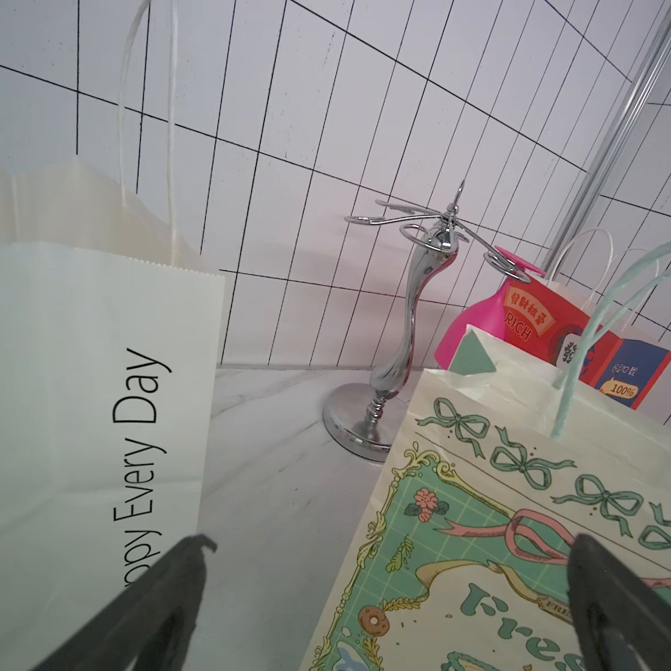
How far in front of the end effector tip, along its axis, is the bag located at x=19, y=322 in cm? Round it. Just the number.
6

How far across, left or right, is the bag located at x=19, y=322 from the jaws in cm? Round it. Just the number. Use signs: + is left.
+13

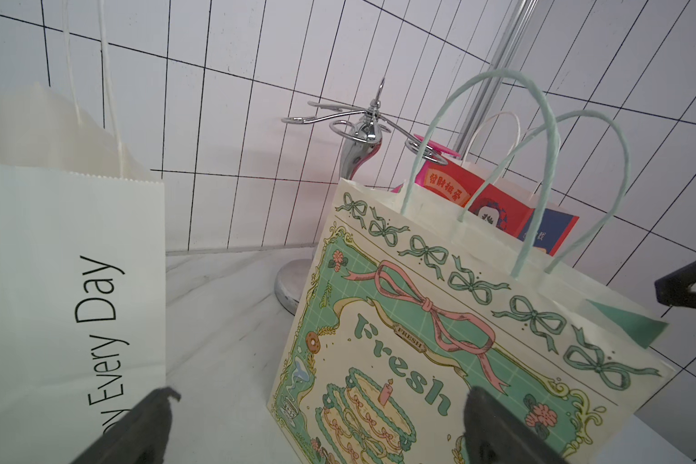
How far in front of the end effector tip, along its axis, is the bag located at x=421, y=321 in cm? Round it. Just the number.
10

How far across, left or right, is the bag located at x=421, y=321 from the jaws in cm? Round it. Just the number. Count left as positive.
-8

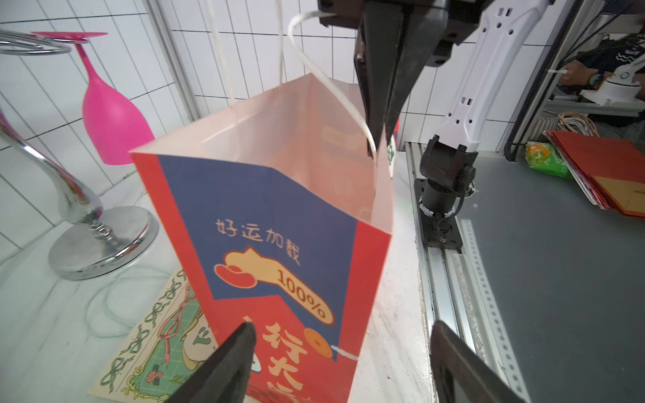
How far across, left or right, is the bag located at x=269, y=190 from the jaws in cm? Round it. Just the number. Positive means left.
+3

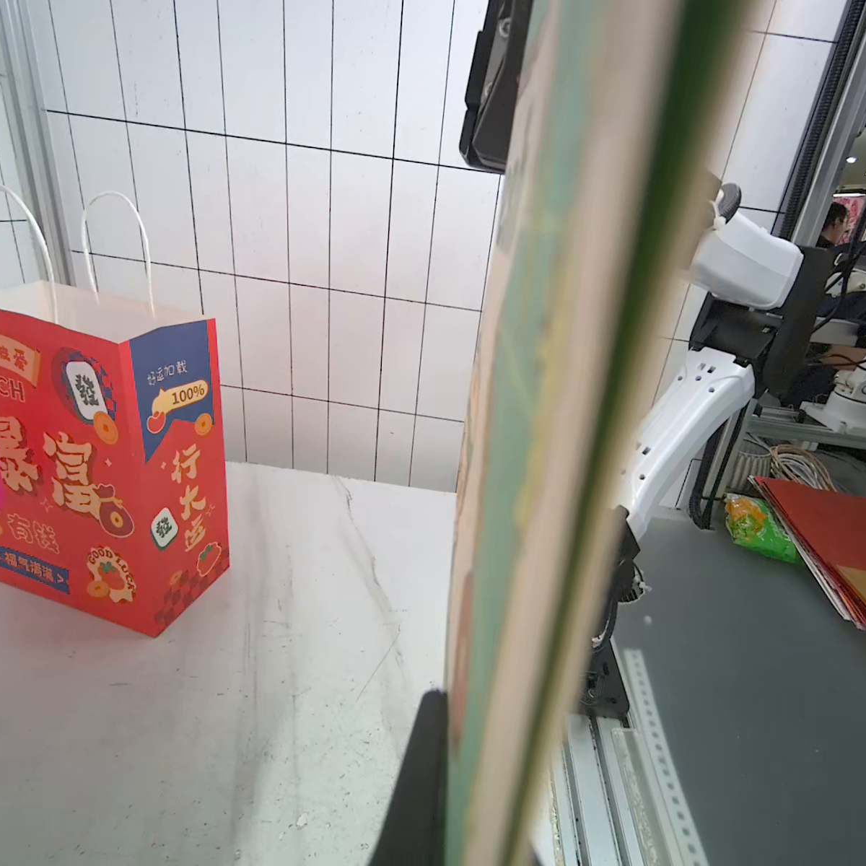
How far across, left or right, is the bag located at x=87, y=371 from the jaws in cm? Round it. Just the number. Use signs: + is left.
+27

